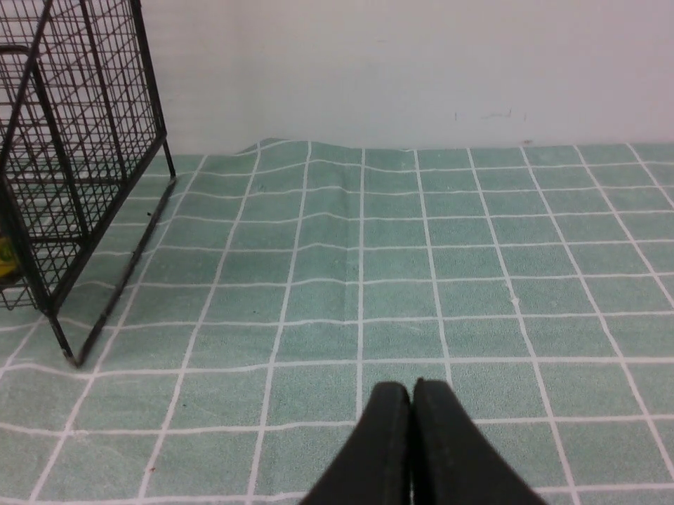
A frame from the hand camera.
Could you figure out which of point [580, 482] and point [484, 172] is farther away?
point [484, 172]

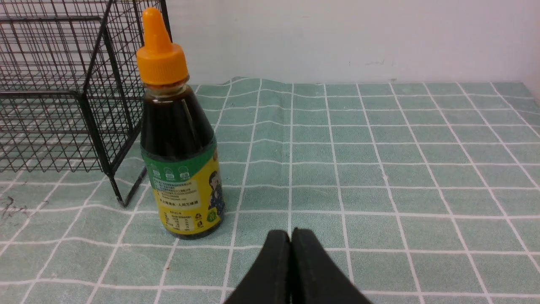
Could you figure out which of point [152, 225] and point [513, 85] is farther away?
point [513, 85]

